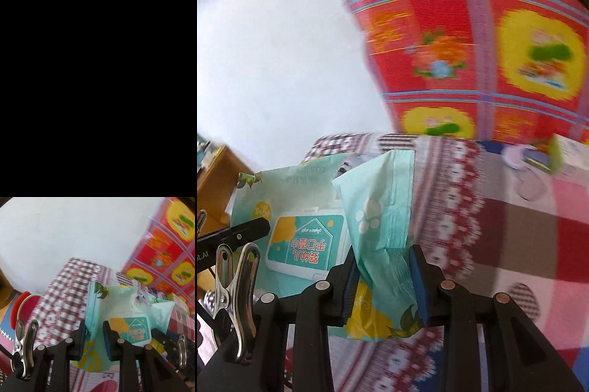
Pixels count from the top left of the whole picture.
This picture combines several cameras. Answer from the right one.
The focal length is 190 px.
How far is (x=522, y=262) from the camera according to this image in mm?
137

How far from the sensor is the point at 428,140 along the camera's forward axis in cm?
26.2

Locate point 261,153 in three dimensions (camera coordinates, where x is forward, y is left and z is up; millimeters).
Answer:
(598, 525, 177)

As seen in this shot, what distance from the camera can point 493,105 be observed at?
202 mm

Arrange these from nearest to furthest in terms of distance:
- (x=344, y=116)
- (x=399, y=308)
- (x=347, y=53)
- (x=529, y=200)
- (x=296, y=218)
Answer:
(x=399, y=308), (x=296, y=218), (x=529, y=200), (x=347, y=53), (x=344, y=116)

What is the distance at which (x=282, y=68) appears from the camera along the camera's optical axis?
0.24 meters

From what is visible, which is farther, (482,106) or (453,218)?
(482,106)

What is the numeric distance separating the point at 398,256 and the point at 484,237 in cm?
11.2

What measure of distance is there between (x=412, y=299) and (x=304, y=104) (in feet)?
1.27

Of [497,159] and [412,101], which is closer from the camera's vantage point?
[497,159]

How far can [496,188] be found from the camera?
0.625 ft

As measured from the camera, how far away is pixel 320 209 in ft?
0.47

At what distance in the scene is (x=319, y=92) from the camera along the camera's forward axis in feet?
0.93

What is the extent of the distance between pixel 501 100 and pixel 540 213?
0.15 m

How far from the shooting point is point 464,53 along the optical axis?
15.7 centimetres

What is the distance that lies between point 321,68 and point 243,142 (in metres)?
0.61

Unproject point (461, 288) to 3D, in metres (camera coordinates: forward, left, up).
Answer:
(0.071, -0.031, -0.040)
